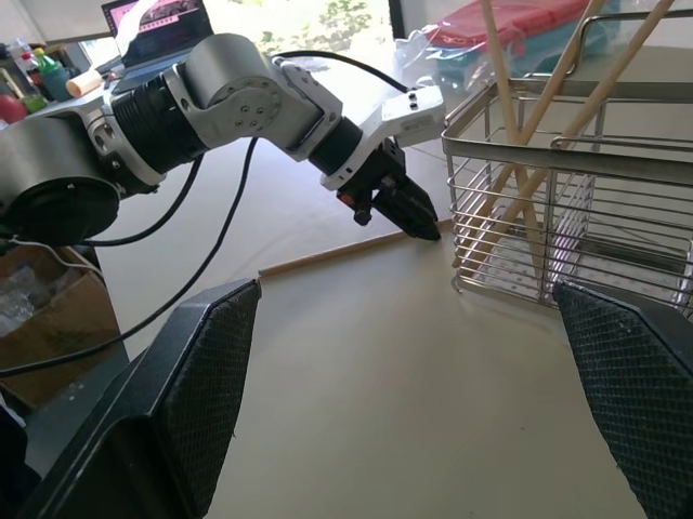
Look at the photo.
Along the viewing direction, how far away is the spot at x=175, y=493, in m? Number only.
0.062
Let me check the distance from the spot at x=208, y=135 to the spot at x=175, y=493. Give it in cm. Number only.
26.6
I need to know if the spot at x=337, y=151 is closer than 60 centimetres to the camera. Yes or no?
yes
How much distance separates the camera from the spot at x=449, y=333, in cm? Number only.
31.5
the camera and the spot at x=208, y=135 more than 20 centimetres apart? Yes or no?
yes
